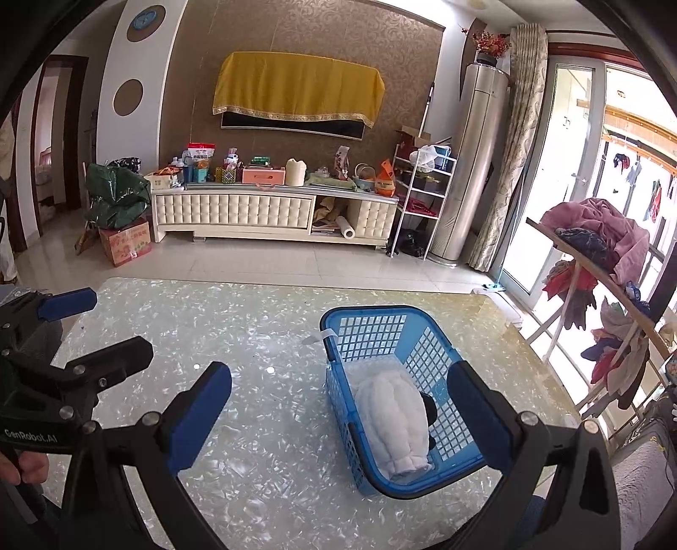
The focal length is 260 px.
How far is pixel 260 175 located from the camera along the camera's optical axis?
1.410 m

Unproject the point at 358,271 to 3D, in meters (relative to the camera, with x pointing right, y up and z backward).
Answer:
(0.110, 0.106, -1.618)

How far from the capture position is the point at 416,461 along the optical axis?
21.7 centimetres

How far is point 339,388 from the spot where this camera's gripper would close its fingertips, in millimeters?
150

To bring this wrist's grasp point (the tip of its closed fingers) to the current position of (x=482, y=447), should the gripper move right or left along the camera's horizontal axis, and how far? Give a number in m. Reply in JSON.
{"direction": "right", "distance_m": 0.049}

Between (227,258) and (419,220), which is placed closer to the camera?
(227,258)

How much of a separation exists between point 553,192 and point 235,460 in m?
2.263

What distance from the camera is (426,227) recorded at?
6.451 ft

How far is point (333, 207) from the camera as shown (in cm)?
189.2

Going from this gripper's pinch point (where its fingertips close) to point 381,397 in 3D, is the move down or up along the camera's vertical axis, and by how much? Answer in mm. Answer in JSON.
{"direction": "down", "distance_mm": 93}

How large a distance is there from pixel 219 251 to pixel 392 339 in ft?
4.661

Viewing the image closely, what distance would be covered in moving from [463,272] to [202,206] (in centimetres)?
197.5

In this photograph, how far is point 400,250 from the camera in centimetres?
195.8

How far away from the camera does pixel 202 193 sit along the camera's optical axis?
4.530 ft

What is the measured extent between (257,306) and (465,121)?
1.919 meters

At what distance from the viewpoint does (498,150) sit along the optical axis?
5.135 ft

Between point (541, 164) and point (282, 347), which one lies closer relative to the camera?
point (282, 347)

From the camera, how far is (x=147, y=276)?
1.166 m

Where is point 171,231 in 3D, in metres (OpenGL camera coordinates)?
(-1.266, 0.425, -1.614)

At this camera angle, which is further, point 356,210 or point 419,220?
point 419,220

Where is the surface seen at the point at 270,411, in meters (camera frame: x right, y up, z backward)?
(-0.104, -0.182, -0.345)

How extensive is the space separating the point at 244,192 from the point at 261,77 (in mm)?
835

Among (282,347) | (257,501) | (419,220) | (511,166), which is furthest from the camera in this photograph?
(419,220)

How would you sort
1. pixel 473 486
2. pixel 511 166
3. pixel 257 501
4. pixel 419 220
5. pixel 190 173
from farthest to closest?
pixel 419 220 > pixel 511 166 > pixel 190 173 > pixel 473 486 > pixel 257 501

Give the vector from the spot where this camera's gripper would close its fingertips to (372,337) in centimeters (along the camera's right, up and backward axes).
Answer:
(4.9, -4.1, -27.5)

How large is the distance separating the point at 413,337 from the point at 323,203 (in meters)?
1.586

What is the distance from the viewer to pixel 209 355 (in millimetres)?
401
